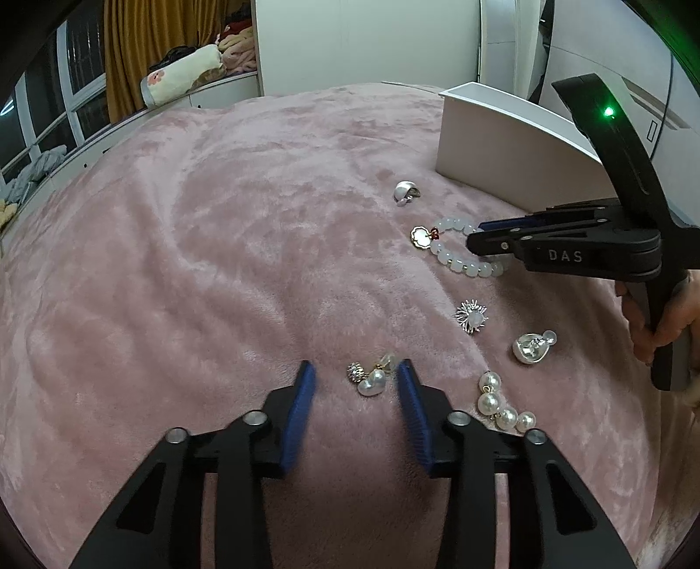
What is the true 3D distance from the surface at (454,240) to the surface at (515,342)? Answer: 90 mm
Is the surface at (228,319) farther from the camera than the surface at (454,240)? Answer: no
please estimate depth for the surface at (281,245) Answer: 153 mm
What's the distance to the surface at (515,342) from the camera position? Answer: 133 mm
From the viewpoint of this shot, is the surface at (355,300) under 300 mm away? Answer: yes
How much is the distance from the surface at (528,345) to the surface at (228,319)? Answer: 164 mm
